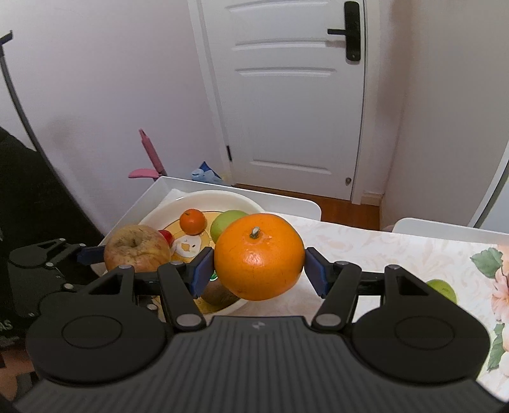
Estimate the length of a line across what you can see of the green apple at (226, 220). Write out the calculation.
Actual size ≈ 4.5 cm
Opposite edges: (210, 235), (238, 210)
Size in the image = √((238 - 210)² + (235 - 210)²) = 38 px
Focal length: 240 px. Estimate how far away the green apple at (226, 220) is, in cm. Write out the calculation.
Depth = focal length · actual size / size in the image = 240 · 4.5 / 38 = 28.4 cm
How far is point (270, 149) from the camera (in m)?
1.330
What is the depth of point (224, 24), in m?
0.909
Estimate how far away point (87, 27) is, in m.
0.470
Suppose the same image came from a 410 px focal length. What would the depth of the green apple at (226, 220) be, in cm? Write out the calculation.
Depth = focal length · actual size / size in the image = 410 · 4.5 / 38 = 48.6 cm
